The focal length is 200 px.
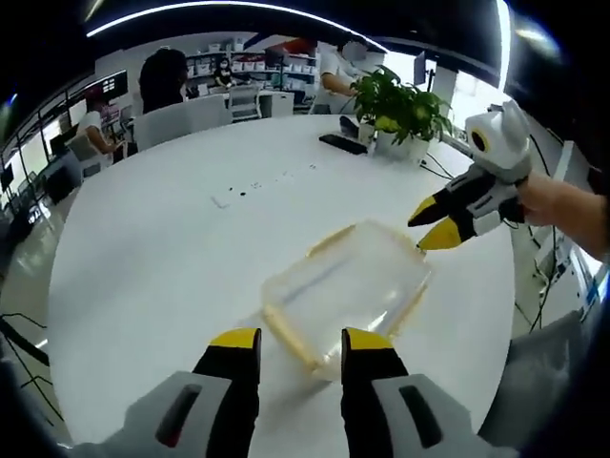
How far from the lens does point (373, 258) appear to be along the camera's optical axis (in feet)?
0.955

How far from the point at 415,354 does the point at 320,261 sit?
0.179 m

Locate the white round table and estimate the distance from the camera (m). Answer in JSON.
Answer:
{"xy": [162, 258], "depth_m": 0.249}

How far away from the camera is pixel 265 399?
0.145m

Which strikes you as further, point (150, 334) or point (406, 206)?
point (406, 206)

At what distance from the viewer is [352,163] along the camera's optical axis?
54.0 centimetres

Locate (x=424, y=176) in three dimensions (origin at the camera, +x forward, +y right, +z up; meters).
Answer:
(0.570, 0.413, 0.199)

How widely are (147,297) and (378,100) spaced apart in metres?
0.759

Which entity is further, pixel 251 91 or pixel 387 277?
pixel 251 91

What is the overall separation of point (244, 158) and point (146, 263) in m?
0.374

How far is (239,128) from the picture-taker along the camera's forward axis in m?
0.743

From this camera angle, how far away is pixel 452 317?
21.9 centimetres

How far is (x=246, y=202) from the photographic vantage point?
360 millimetres

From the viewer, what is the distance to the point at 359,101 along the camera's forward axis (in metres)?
0.589

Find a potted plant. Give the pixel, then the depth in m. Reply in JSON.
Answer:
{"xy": [400, 105], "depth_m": 0.481}

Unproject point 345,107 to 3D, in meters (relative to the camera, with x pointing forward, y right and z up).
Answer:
(1.220, 0.312, 0.927)

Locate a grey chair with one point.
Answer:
(538, 382)

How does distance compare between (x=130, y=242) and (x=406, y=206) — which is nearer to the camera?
(x=130, y=242)

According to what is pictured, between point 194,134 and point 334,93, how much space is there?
103.1 centimetres

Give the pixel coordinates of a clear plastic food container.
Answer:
(345, 294)

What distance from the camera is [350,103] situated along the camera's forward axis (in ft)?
3.926
